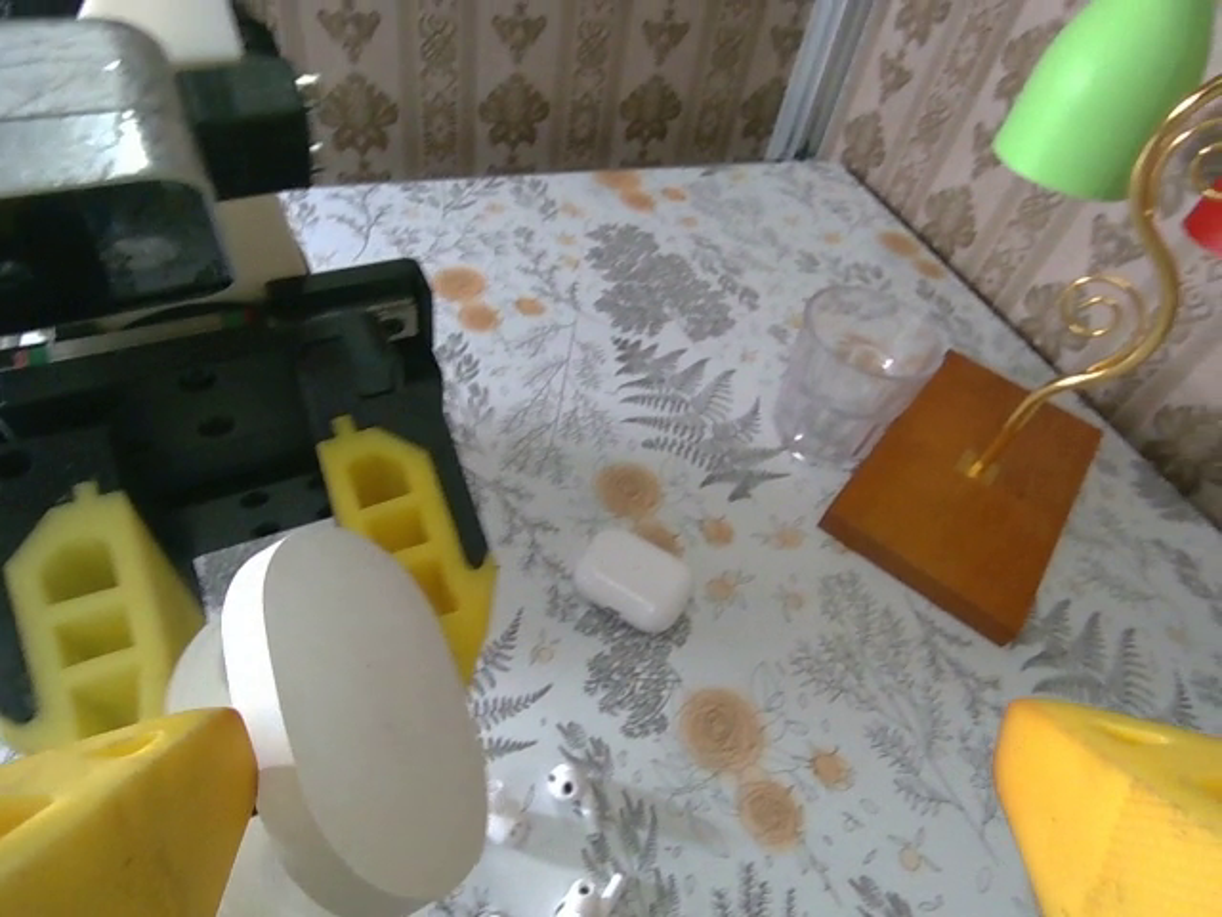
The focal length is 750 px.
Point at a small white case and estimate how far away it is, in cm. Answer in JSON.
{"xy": [625, 574], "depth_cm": 38.2}
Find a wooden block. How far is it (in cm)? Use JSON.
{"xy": [957, 535], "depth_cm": 43.6}
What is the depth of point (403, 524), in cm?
14.6
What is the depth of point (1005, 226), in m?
0.630
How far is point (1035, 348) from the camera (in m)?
0.623
